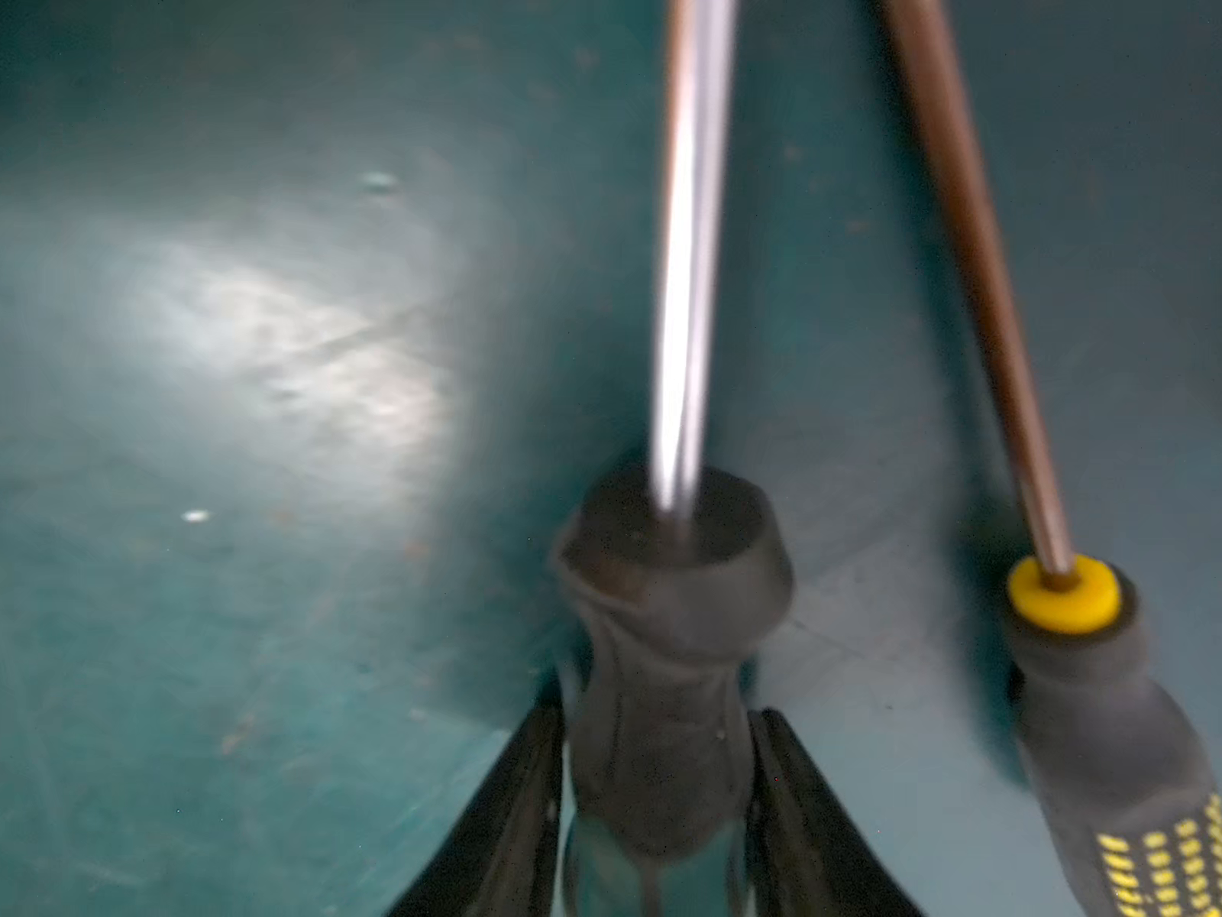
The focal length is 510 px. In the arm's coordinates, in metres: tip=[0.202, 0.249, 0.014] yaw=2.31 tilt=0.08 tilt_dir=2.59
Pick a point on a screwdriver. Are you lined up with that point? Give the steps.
Screwdriver: at (1116, 762)
Spot straight below the gripper: (650, 712)
Gap right in the image ≈ 0.078 m
Gap up in the image ≈ 0.005 m (as if seen from straight overhead; perspective puts the point's pixel below the landing spot)
Image right, in the arm's axes = (cos(yaw), sin(yaw)) = (cos(2.31), sin(2.31)) = (-0.674, 0.739)
Image up, in the arm's axes = (-sin(yaw), cos(yaw)) = (-0.739, -0.674)
Move = gap right × image right + gap up × image up = 0.078 × (-0.674, 0.739) + 0.005 × (-0.739, -0.674) = (-0.056, 0.054) m
Goal = tip + move = (0.202, 0.249) + (-0.056, 0.054) = (0.146, 0.303) m
Length of the move = √((-0.056)² + 0.054²) = 0.078 m
Lined up (within 0.02 m)? 0.078 ≥ 0.02, so no
